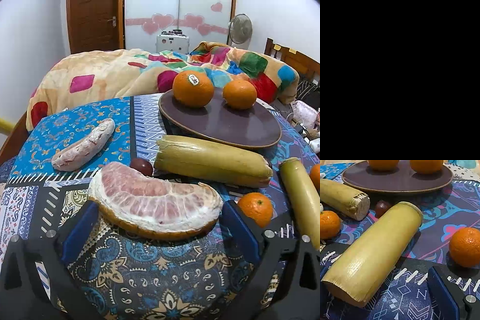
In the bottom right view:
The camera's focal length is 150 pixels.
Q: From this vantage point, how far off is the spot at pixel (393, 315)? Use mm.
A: About 101 mm.
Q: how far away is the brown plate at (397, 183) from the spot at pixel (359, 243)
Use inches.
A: Just about 6.4 in.
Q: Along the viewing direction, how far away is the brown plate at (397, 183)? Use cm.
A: Around 23.5 cm.
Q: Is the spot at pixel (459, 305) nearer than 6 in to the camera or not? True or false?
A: True.
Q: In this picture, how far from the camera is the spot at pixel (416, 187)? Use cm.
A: Around 22.1 cm.
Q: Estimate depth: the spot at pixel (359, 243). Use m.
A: Around 0.106 m.
